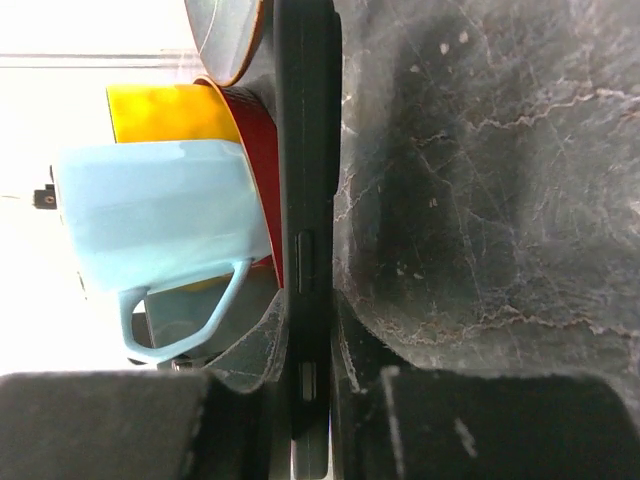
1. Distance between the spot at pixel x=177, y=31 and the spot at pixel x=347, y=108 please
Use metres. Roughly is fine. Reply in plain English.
The distance separating the spot at pixel x=177, y=31 and the spot at pixel x=347, y=108 is roughly 0.43 m.
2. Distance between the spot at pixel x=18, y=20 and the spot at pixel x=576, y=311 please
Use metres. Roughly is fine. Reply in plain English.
The distance separating the spot at pixel x=18, y=20 and the spot at pixel x=576, y=311 is roughly 0.82 m.
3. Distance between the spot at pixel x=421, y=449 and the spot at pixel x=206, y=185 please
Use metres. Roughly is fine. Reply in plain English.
The distance separating the spot at pixel x=421, y=449 and the spot at pixel x=206, y=185 is roughly 0.18 m.
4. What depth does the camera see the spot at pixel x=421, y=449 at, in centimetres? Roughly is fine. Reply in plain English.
The spot at pixel x=421, y=449 lies at roughly 3 cm from the camera.
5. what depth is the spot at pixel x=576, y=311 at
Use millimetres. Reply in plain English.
The spot at pixel x=576, y=311 has a depth from the camera of 88 mm.
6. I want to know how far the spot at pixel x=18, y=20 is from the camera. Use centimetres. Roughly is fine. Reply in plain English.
The spot at pixel x=18, y=20 lies at roughly 61 cm from the camera.
